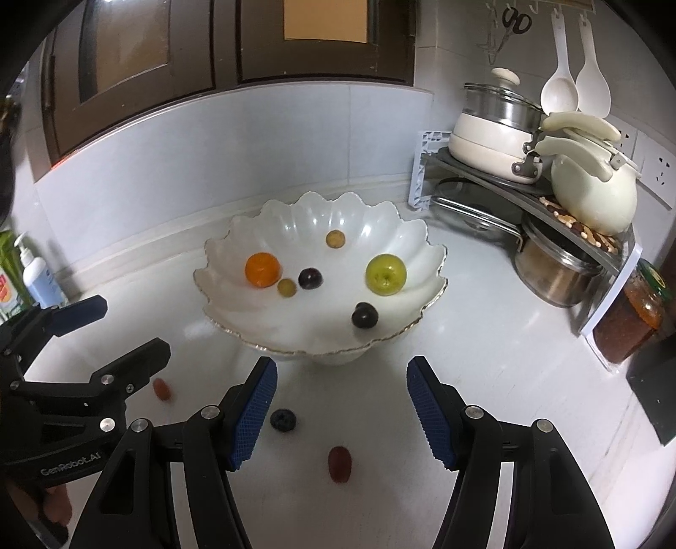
Filling the blank in 'the green apple is to the ___ of the dark blueberry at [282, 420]', which word makes it false, right or left? Format: JSON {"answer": "left"}
Knock the dark blueberry into the green apple: which way does the green apple go on camera, right or left? Format: JSON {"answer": "right"}
Cropping away the lower part of the picture bit by bit, which of the green apple or the dark blueberry is the last to remain? Format: JSON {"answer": "the green apple"}
